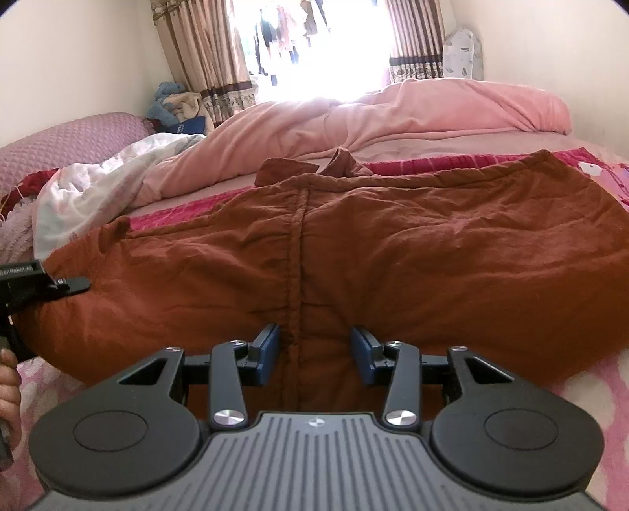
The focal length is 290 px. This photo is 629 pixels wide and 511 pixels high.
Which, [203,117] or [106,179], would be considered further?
[203,117]

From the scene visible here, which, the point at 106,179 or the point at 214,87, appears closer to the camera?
the point at 106,179

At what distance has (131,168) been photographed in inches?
29.35

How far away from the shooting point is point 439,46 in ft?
5.775

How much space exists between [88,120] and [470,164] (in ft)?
7.026

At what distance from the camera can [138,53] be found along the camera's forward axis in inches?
67.16

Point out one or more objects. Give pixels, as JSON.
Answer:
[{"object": "brown garment", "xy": [393, 252]}]

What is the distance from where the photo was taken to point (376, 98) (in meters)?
0.792

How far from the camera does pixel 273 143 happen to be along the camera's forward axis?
0.724 metres

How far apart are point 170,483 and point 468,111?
0.902 m

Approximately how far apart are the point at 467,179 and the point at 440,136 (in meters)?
0.559

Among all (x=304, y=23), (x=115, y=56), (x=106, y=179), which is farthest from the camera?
(x=304, y=23)

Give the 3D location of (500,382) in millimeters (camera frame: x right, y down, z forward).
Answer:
(54, 35, 68)

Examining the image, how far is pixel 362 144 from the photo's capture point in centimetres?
70.6

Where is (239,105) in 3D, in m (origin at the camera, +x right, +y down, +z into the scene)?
(-0.601, -1.266, 2.048)

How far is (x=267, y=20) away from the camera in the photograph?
2205mm

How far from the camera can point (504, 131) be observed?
2.117 ft

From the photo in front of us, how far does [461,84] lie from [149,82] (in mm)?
2540
